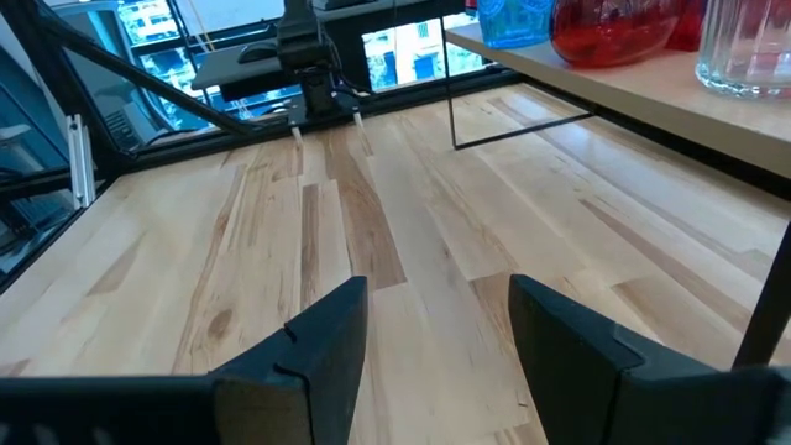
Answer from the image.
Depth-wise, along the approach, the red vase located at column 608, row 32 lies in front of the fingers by 14.1cm.
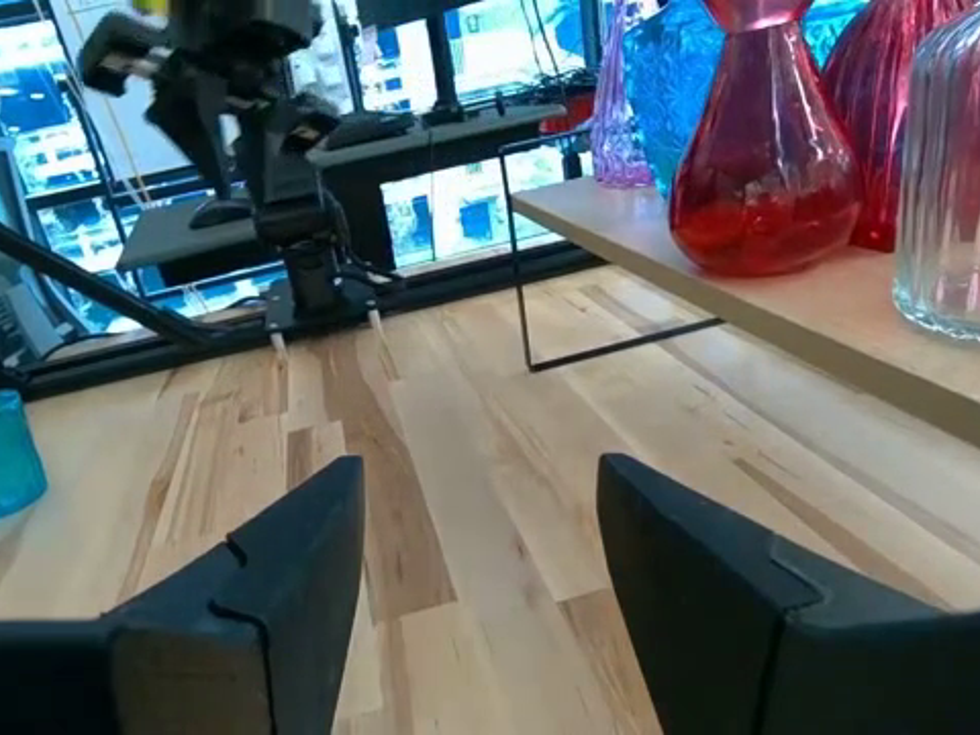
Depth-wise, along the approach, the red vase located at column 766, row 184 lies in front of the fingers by 13.8cm.
